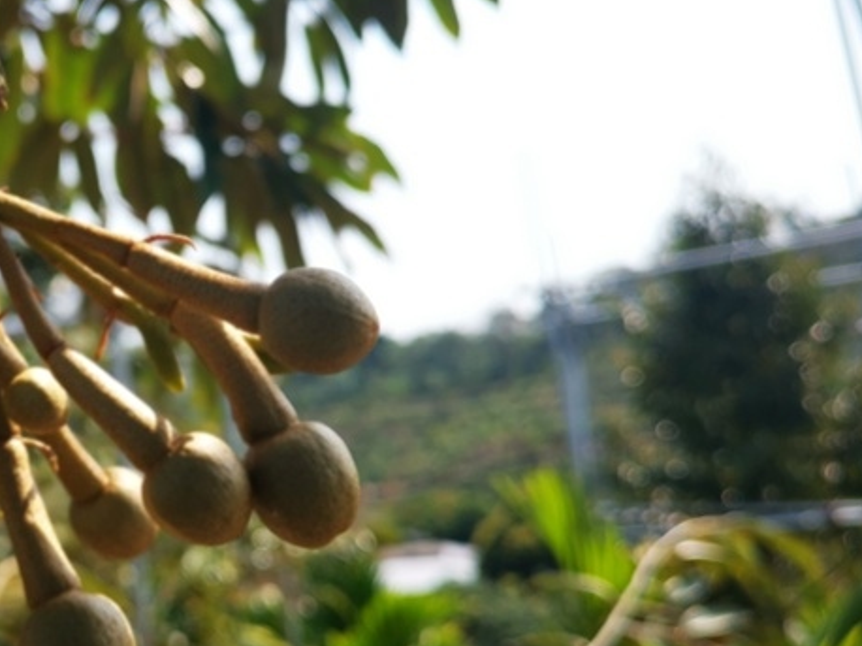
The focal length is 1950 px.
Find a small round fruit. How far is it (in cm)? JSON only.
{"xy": [317, 321], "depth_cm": 33.8}
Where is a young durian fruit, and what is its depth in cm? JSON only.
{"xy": [255, 307], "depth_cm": 34.9}
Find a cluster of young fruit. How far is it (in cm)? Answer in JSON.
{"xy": [70, 377], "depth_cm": 36.7}
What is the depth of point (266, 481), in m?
0.35
